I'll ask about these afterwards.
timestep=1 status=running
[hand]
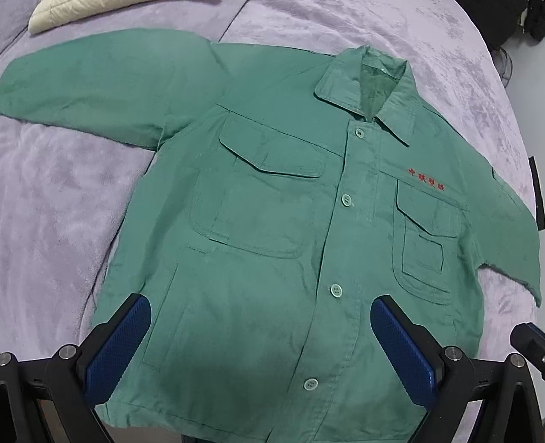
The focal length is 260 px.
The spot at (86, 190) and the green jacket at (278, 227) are 9 inches apart.
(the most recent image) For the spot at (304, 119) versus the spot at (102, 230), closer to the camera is the spot at (102, 230).
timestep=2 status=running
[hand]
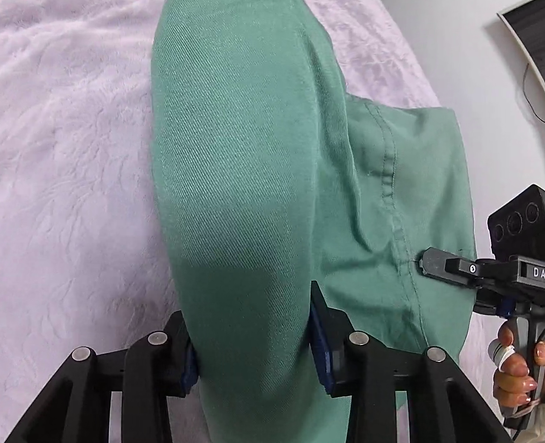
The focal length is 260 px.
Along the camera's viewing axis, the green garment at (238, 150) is 3 inches out.
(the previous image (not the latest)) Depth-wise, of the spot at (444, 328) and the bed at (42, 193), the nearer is the bed at (42, 193).
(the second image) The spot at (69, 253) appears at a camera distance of 5 inches.
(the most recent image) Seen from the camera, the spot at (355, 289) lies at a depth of 7 inches.
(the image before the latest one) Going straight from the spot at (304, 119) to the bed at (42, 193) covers 14 inches.
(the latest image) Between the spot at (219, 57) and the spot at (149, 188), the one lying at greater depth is the spot at (149, 188).
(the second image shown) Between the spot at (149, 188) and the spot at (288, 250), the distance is 5 inches.
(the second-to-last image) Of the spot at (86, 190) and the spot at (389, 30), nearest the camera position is the spot at (86, 190).
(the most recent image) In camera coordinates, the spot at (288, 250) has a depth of 3 inches.
